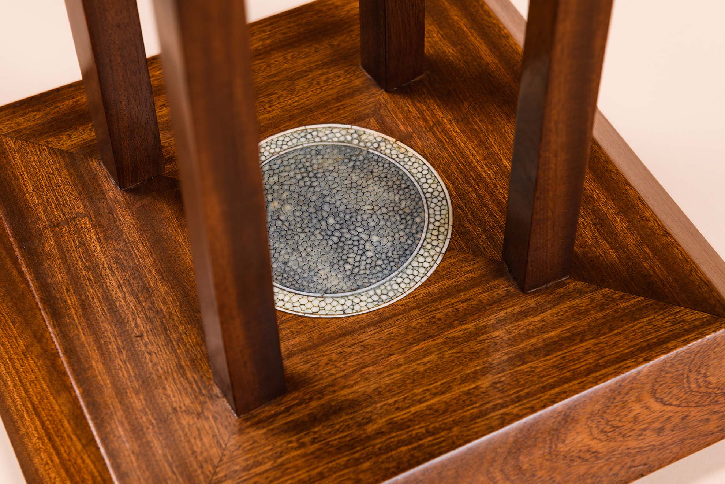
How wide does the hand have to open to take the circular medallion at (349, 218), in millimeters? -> 92 millimeters
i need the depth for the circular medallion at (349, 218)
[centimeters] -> 72.2 centimeters
